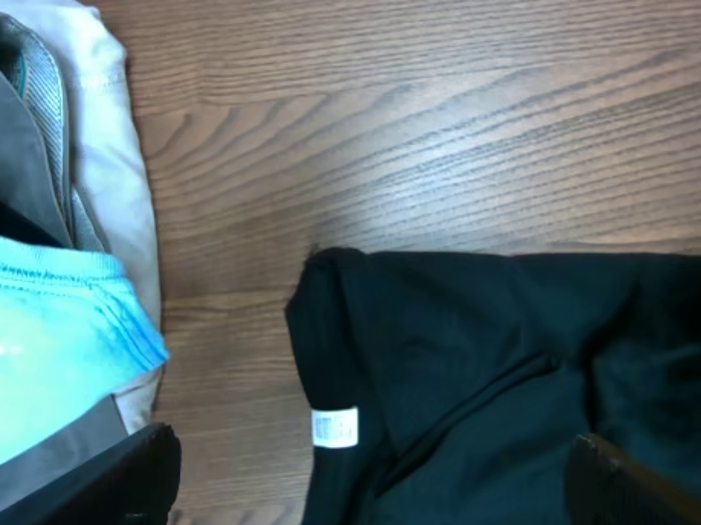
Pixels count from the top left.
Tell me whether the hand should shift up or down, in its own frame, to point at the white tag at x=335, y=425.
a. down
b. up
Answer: a. down
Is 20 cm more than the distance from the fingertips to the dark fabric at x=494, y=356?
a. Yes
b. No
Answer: b. No
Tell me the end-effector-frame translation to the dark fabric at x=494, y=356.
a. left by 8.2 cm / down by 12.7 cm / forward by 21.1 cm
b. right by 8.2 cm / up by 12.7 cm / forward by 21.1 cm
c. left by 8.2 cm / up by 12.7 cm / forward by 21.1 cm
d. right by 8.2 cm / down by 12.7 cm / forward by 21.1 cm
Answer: d. right by 8.2 cm / down by 12.7 cm / forward by 21.1 cm
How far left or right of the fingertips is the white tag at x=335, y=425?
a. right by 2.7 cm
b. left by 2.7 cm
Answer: b. left by 2.7 cm
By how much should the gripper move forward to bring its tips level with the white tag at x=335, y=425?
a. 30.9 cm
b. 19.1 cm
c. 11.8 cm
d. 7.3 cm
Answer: b. 19.1 cm
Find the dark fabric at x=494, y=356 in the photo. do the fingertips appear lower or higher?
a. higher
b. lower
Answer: b. lower
